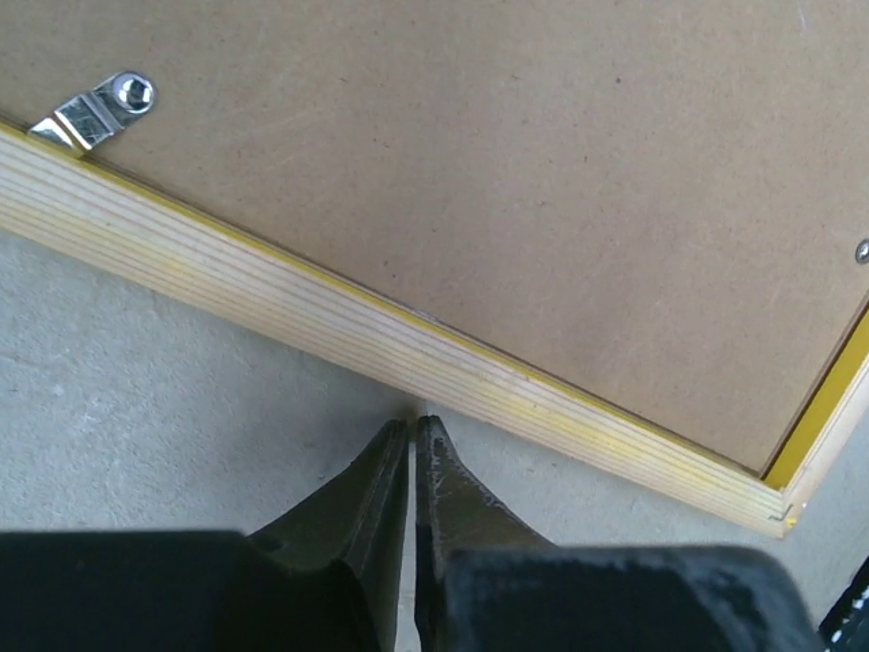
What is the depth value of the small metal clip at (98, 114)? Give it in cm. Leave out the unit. 10.6
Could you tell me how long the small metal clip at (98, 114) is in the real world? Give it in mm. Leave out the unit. 21
